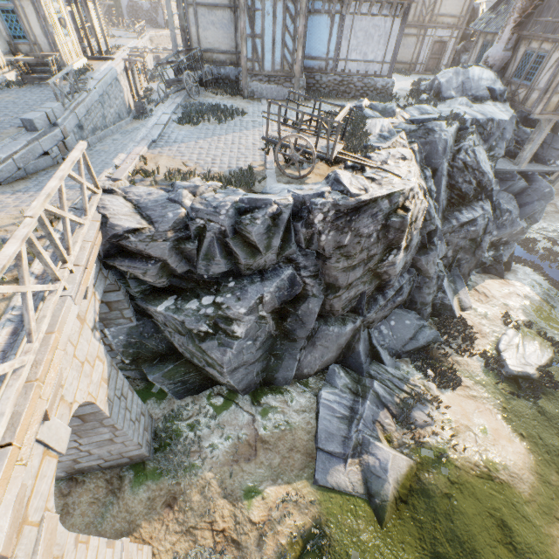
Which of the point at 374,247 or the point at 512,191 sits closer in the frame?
the point at 374,247

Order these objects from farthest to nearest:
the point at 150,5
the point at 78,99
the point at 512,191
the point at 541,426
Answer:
the point at 150,5 → the point at 512,191 → the point at 78,99 → the point at 541,426

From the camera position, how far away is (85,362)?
514 centimetres

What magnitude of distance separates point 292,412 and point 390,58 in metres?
18.0

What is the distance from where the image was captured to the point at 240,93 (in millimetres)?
14734

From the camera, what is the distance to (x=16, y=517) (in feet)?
9.68

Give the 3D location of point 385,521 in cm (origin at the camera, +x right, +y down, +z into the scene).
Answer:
(313, 712, 824)

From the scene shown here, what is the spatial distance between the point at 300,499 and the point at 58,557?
646 centimetres

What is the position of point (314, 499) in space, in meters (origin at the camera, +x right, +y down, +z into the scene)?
(1.06, 6.60, 8.40)

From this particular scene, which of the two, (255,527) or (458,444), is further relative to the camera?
(458,444)

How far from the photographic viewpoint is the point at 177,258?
6.85m

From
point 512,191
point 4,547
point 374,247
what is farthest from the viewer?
point 512,191

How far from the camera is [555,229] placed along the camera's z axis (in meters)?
24.8

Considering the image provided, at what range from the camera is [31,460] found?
354 centimetres

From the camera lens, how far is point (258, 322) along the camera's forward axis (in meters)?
8.13

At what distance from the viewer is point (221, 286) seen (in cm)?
780

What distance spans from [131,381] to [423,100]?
20109mm

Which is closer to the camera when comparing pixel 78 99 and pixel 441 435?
pixel 441 435

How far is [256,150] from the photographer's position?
31.3 ft

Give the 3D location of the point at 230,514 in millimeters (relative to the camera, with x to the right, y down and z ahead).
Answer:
(-1384, 6599, 7836)

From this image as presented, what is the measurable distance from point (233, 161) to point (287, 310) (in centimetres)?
499

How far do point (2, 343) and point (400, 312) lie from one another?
12.4m

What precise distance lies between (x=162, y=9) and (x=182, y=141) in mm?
49758
